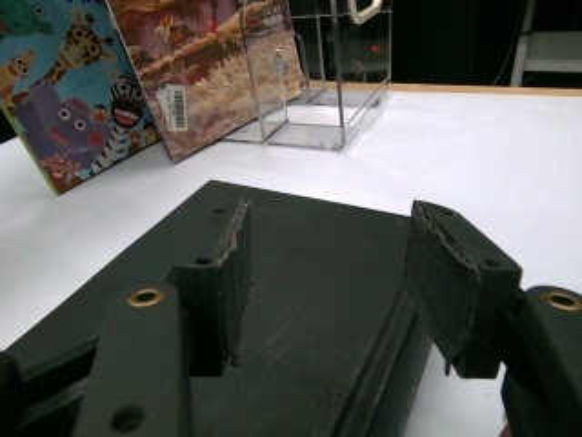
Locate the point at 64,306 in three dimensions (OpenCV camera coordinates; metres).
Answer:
(-0.103, 0.040, 0.180)

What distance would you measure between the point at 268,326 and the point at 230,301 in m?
0.076

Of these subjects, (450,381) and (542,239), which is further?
(542,239)

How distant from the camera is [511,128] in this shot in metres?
0.330

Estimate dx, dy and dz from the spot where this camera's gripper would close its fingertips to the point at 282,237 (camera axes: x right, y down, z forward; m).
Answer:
(-0.015, 0.003, 0.084)

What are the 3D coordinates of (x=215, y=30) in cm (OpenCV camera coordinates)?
(-7.1, -17.8, 37.3)

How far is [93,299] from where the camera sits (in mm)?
182

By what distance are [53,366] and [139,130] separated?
0.367 meters

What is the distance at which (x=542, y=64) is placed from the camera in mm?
1560

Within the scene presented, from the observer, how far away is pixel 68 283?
0.251 m

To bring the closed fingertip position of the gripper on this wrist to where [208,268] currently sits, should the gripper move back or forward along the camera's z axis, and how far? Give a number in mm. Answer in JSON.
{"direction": "back", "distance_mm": 39}

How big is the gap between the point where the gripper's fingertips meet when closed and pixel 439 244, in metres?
0.034

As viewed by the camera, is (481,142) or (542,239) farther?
(481,142)

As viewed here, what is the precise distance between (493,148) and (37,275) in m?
0.343

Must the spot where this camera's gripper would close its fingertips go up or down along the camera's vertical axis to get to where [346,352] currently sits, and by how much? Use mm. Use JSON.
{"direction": "down", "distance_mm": 40}

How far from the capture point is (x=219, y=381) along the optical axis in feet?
0.448

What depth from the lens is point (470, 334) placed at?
0.074 metres

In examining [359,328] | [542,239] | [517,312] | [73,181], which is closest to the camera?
[517,312]

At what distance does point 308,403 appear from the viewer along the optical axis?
0.125 meters

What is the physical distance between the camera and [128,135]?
15.33 inches

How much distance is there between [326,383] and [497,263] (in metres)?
0.078

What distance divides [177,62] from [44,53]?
103 millimetres

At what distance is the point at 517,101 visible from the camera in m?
0.373

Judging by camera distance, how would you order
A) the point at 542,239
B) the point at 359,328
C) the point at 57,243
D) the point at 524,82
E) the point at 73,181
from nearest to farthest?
the point at 359,328
the point at 542,239
the point at 57,243
the point at 73,181
the point at 524,82

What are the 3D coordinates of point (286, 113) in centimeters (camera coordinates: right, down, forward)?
(-0.4, -10.6, 40.1)

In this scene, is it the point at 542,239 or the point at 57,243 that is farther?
the point at 57,243

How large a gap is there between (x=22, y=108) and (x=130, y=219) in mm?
128
